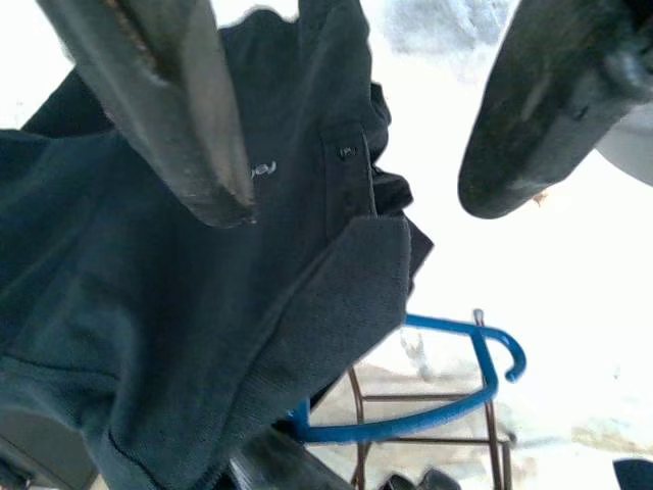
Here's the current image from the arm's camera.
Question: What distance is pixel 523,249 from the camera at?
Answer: Approximately 94.2 cm.

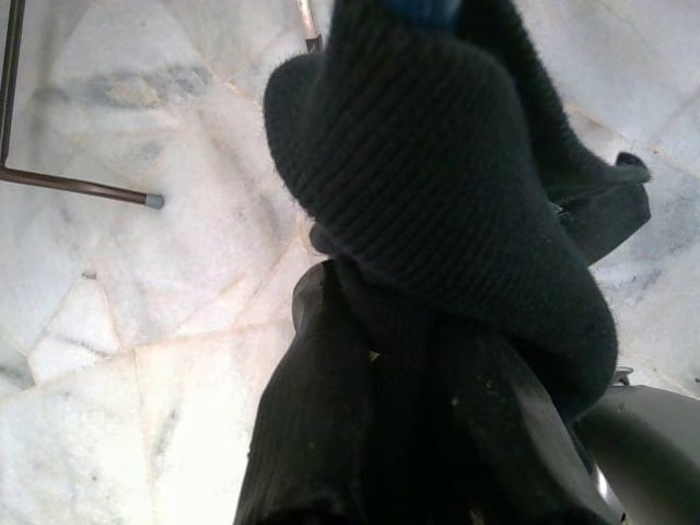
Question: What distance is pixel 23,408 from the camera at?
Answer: Approximately 80.0 cm.

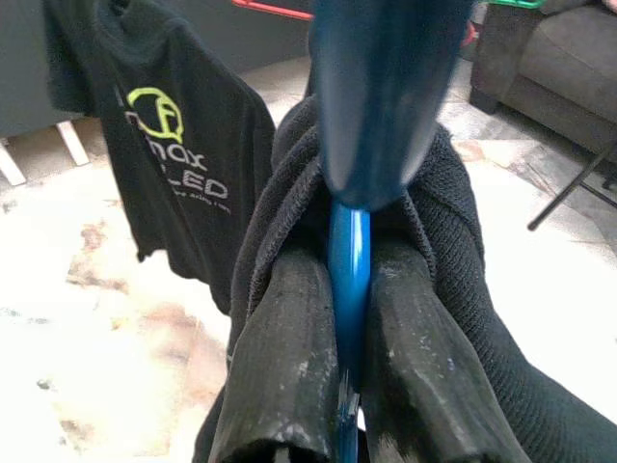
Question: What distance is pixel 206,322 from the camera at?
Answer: Approximately 87.8 cm.

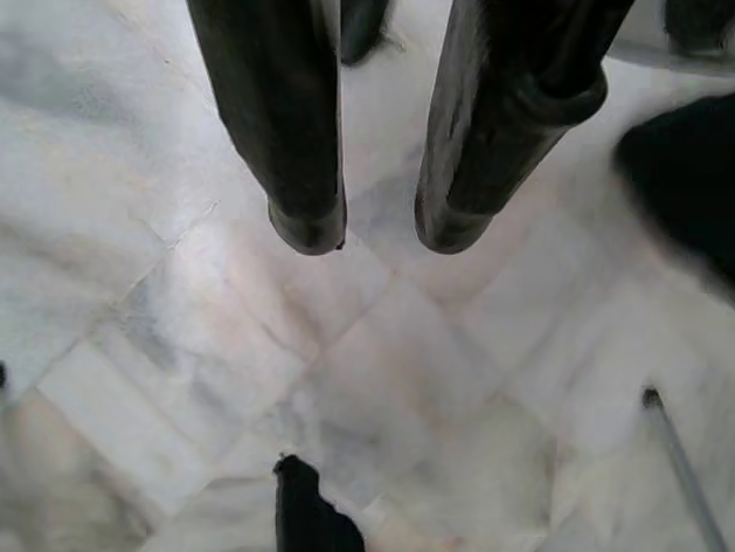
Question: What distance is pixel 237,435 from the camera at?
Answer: Approximately 70.0 cm.

